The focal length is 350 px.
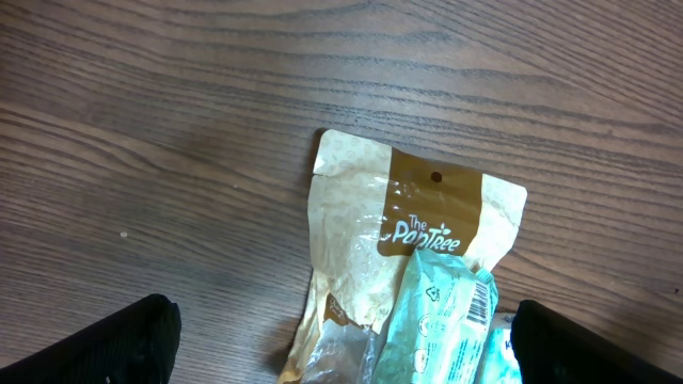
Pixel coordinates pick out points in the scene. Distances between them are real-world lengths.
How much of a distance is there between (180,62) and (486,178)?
0.667 ft

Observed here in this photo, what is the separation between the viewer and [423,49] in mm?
216

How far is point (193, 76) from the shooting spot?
0.201m

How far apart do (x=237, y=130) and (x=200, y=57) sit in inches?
1.82

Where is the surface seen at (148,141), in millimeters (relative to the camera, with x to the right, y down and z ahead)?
(-116, -31, 206)

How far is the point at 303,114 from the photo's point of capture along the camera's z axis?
214 millimetres

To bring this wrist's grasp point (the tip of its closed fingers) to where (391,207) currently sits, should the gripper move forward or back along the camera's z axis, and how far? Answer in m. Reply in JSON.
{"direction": "forward", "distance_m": 0.104}

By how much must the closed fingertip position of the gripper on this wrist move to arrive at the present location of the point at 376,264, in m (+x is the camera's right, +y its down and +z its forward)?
(0.020, 0.007, 0.102)

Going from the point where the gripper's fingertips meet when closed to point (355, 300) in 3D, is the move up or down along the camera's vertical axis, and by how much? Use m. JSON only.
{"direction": "down", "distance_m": 0.028}

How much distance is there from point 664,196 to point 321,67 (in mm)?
276

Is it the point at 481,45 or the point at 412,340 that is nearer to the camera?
the point at 412,340

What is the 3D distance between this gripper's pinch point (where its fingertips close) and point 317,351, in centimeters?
15.3

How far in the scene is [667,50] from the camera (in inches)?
9.35

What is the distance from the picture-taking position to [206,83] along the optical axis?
0.203 m

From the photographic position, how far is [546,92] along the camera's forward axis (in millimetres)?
232

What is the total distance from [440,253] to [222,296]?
0.146 metres

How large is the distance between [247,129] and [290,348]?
0.156 meters

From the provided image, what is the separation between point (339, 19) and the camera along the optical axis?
0.206 metres

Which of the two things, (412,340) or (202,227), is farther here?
(202,227)

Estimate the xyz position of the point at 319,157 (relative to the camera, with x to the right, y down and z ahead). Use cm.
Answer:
(-1.3, -2.0, 19.8)

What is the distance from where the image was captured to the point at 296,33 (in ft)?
0.670

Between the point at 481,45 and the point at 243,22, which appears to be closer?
the point at 243,22

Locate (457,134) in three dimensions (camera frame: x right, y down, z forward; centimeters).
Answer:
(7.6, -3.9, 23.0)

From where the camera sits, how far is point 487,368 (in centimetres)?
24.2

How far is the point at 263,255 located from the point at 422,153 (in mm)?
125
